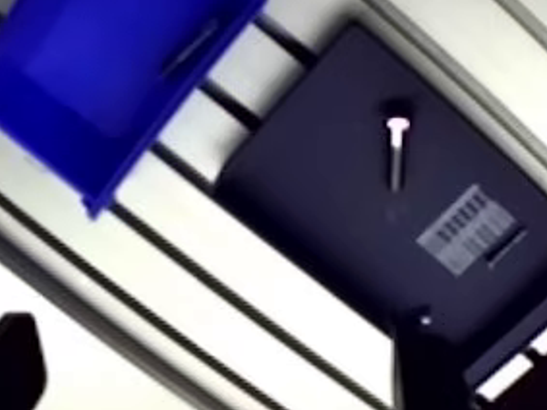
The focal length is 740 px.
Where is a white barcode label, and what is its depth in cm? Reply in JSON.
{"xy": [466, 233], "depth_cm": 44.4}
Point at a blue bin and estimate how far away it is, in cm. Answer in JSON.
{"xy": [138, 2], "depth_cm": 39.5}
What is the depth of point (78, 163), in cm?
41.1
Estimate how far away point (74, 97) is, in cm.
42.1
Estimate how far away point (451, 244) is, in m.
0.448
